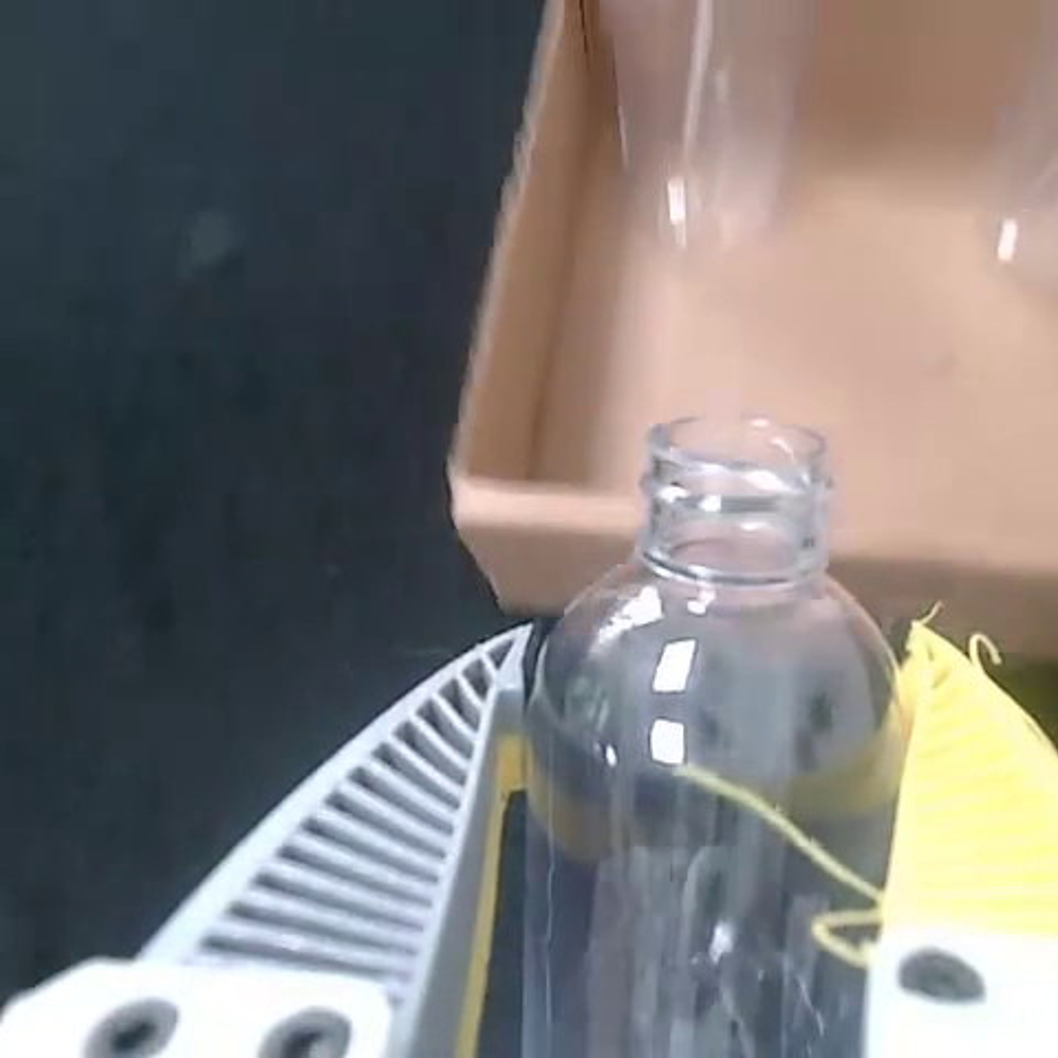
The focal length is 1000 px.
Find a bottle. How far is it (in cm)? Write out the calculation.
Pixel: (717, 655)
Edges: (527, 737), (902, 742)
Span in the image = sqrt((902 - 527)^2 + (742 - 737)^2) = 375 px
Actual span: about 4.2 cm
Distance from the camera = focal length * actual span / span in the image = 1000 * 4.2 / 375 = 11.2 cm
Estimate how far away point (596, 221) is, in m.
0.294
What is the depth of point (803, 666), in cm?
10.9
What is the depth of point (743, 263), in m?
0.286
